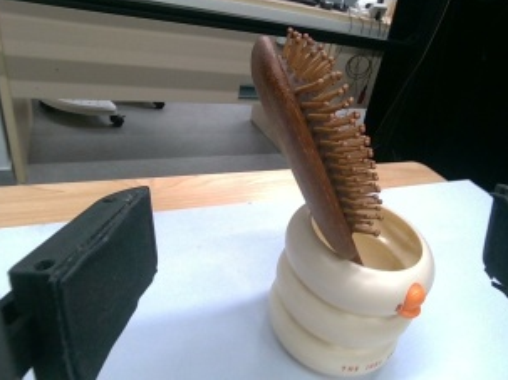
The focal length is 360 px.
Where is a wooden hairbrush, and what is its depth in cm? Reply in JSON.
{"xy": [300, 89], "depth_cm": 15.8}
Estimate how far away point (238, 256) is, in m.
0.338
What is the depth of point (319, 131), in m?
0.164
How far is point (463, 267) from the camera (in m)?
0.399
